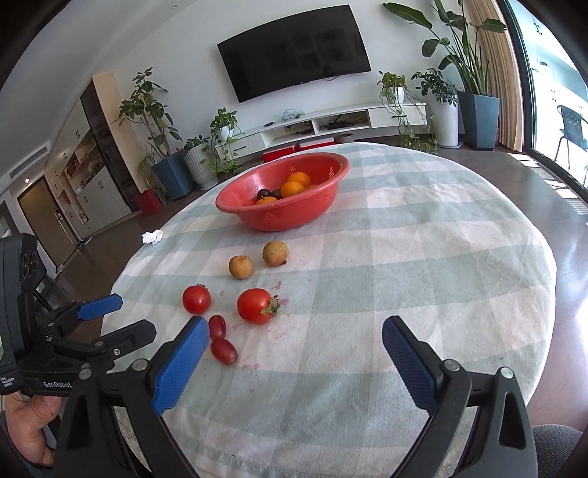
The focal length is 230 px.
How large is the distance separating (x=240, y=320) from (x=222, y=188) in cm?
43.3

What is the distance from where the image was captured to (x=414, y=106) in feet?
4.535

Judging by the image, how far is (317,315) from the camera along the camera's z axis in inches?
7.30

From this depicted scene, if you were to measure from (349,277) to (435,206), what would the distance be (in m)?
0.159

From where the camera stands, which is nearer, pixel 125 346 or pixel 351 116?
pixel 125 346

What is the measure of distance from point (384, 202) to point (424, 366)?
25.8cm

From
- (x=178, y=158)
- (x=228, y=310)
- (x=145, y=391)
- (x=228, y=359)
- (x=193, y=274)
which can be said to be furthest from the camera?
(x=178, y=158)

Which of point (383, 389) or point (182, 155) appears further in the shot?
point (182, 155)

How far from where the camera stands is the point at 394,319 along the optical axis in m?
0.099

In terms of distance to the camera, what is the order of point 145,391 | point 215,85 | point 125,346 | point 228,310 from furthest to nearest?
point 215,85
point 228,310
point 125,346
point 145,391

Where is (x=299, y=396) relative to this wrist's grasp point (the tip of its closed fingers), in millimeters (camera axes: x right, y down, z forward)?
(2, 61, 4)

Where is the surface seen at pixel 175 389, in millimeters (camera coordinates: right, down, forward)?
(-45, 51, 66)

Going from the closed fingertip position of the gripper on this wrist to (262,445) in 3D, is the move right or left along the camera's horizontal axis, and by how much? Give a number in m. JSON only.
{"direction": "left", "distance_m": 0.022}

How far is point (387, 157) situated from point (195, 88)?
2.514m

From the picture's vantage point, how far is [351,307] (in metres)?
0.181

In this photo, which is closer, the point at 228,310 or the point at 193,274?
the point at 228,310

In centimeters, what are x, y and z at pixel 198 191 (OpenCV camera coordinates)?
(-112.4, -74.0, 238.1)

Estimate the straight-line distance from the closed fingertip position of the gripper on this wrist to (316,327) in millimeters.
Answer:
55

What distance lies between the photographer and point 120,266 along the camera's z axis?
168.3 centimetres

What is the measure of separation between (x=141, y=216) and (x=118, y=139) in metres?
1.188

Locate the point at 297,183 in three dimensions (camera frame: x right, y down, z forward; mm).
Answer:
(4, -107, 326)

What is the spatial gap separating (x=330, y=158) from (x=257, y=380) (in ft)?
1.022

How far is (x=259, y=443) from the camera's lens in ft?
0.359

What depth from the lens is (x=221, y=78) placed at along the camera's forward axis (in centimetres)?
173.2

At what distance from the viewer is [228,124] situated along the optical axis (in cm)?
191.9

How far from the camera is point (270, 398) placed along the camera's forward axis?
0.137 meters

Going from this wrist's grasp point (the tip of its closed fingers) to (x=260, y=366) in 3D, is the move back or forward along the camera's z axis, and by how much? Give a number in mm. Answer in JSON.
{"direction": "forward", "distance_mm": 32}
